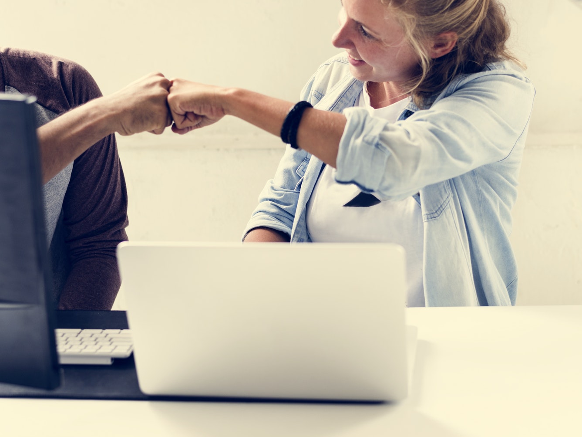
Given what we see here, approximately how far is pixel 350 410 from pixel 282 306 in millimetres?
156

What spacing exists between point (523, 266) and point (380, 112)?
35.2 inches

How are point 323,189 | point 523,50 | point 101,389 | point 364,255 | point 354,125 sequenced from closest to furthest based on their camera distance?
point 364,255
point 101,389
point 354,125
point 323,189
point 523,50

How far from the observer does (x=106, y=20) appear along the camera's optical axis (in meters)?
1.93

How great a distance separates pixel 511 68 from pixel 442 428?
2.50 ft

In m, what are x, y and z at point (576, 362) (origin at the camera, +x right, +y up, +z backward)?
(0.38, -0.19, -0.90)

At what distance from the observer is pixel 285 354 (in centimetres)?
80

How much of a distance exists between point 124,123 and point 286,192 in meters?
0.40

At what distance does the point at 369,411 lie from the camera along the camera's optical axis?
0.81 meters

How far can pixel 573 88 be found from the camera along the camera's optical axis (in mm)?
1882

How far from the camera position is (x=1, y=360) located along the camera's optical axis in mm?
693

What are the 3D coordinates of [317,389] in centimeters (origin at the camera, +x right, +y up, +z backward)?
(3, -20, -82)

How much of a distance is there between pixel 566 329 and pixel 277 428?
473 millimetres

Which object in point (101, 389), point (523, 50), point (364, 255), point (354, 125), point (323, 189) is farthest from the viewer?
point (523, 50)

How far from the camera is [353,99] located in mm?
1441

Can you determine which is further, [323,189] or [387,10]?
[323,189]

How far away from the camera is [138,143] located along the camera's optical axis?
6.63 ft

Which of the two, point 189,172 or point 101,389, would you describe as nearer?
point 101,389

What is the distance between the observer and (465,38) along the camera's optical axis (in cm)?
124

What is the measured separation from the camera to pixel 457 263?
126 cm

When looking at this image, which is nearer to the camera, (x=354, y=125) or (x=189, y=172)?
(x=354, y=125)

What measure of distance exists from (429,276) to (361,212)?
0.60 feet

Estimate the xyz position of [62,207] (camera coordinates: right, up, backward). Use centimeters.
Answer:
(-50, 2, -147)
